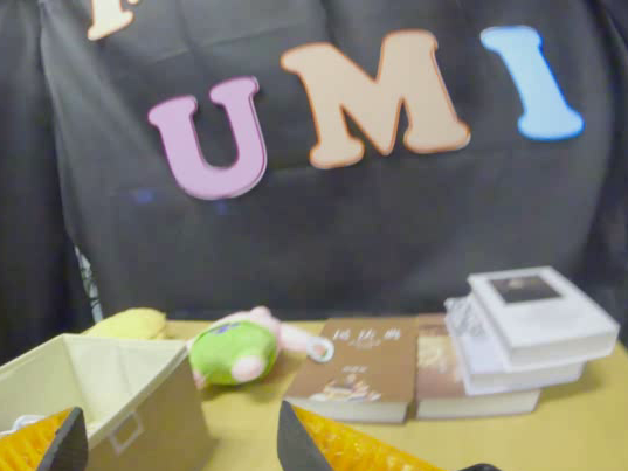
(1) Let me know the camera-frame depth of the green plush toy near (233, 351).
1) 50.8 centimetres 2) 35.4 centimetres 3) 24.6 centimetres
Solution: 1
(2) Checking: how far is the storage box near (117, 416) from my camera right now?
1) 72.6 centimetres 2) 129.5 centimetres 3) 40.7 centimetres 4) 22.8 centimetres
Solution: 4
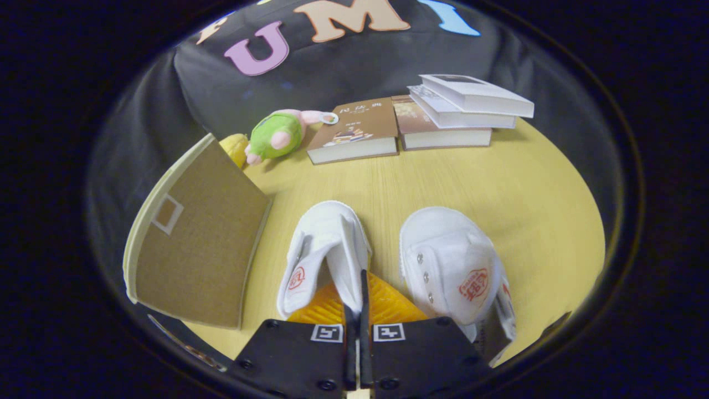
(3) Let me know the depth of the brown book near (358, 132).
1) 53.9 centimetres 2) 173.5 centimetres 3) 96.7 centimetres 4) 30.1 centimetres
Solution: 4
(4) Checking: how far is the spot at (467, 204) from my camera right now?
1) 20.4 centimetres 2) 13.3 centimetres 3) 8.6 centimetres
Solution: 1
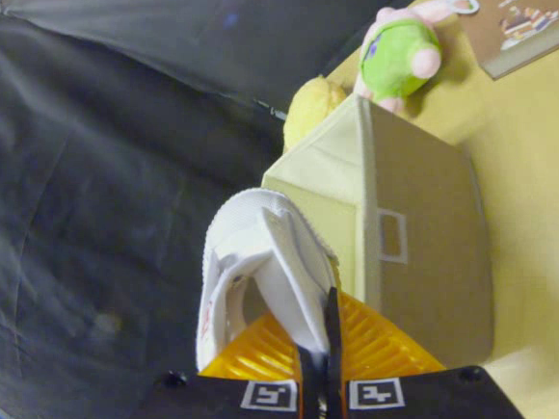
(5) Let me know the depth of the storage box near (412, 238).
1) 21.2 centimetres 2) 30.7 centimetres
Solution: 1
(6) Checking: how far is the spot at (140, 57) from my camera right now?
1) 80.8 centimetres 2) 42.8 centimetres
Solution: 1
